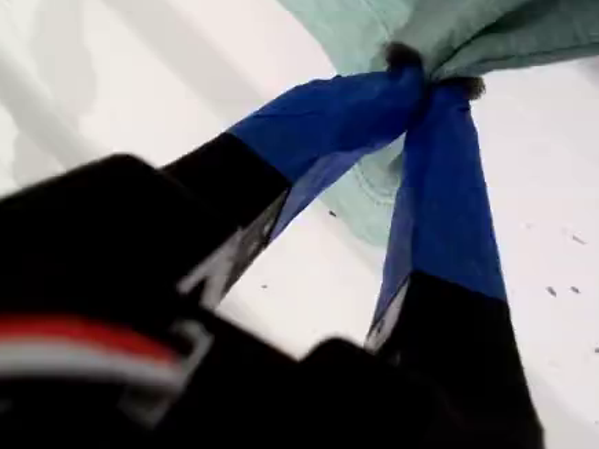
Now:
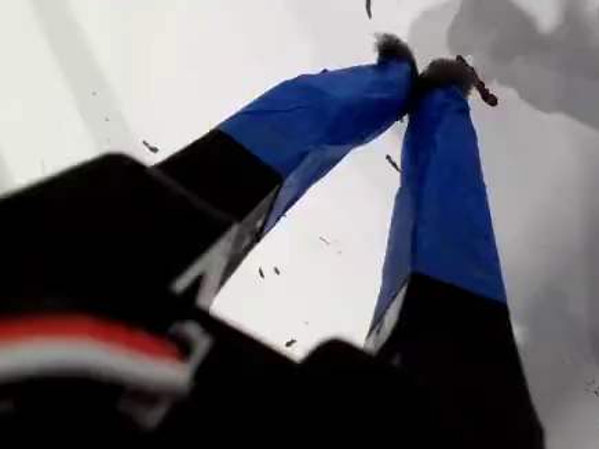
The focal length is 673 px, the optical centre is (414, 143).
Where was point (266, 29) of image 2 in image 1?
[554, 84]
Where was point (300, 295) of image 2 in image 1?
out of view
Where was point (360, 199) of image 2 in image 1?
out of view
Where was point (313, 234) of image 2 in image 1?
out of view
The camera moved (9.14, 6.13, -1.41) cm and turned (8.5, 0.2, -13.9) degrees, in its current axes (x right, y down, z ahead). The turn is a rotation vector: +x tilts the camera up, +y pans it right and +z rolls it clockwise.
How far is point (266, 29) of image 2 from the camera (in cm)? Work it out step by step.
Same point in image 1: (554, 84)
Lens distortion: small
Corrected for the turn = (554, 84) rotated by (-8.5, -0.2, 13.9) degrees = (550, 218)
Parallax in x = 550 - 266 = 284 px
Pixels from centre = 550 - 414 = 136 px
Depth = (focal length * move right - pixels from centre * move ahead) / parallax = (673 * 9.14 - 136 * (-1.41)) / 284 = (6151.22 - (-191.76)) / 284 = 6342.98 / 284 = 22.3 cm
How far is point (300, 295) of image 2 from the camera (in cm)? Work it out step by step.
Same point in image 1: out of view, so can't triangulate
Depth ~ 24.9 cm
